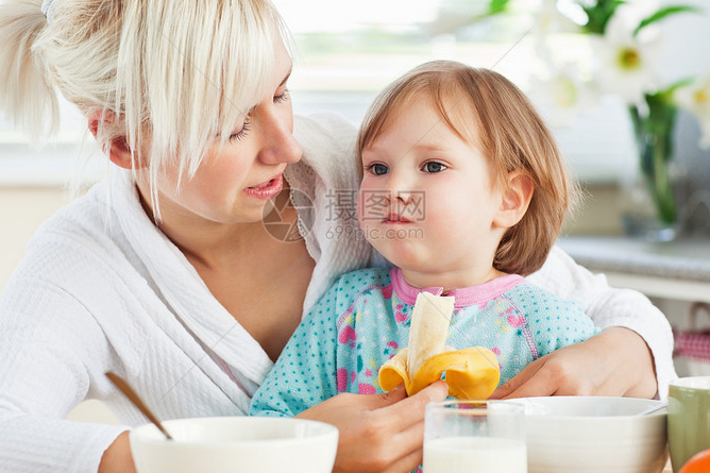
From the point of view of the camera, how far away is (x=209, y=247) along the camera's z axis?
1.31m

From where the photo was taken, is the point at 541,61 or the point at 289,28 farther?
the point at 541,61

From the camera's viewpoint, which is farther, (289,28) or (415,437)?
(289,28)

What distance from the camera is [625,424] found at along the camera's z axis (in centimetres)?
73

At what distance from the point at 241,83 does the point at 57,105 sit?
32cm

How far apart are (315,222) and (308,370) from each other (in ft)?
0.75

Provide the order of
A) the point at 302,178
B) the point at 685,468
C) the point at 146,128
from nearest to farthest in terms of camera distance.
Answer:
the point at 685,468 < the point at 146,128 < the point at 302,178

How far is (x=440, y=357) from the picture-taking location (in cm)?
84

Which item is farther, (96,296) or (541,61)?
(541,61)

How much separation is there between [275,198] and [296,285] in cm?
13

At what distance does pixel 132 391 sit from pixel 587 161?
8.02 feet

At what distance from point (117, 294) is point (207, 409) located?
0.62ft

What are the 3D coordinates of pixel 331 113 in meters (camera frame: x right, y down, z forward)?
(-0.04, -0.19, 1.41)

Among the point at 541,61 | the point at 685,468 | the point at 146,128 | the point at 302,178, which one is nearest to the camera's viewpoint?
the point at 685,468

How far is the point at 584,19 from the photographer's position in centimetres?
248

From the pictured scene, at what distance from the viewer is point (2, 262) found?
2236mm

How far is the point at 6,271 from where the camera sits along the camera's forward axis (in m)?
2.24

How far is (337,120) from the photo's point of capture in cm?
138

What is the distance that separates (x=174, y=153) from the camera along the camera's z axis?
1072 mm

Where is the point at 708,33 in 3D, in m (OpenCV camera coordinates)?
(1.01, -0.58, 2.67)

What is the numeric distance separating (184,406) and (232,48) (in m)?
0.48

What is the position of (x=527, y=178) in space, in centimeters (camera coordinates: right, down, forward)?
(22, -8, 121)

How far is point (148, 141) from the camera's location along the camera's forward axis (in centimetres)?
111
